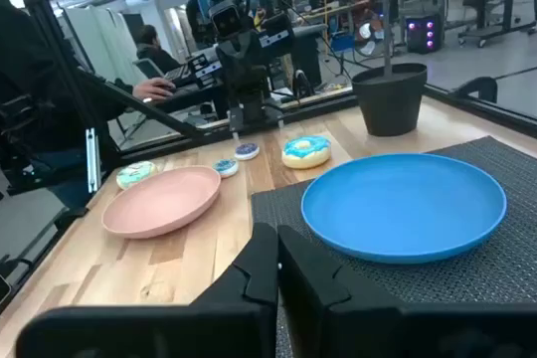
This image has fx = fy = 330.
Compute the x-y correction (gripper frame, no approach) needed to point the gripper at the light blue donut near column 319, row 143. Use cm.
10.8 cm to the right and 6.9 cm down
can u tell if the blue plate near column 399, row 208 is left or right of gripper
right
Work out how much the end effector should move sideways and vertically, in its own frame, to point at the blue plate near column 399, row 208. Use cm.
16.0 cm to the right and 9.7 cm down
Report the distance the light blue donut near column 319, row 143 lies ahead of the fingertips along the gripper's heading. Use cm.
42.2 cm
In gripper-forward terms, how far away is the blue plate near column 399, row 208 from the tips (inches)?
9.2 in
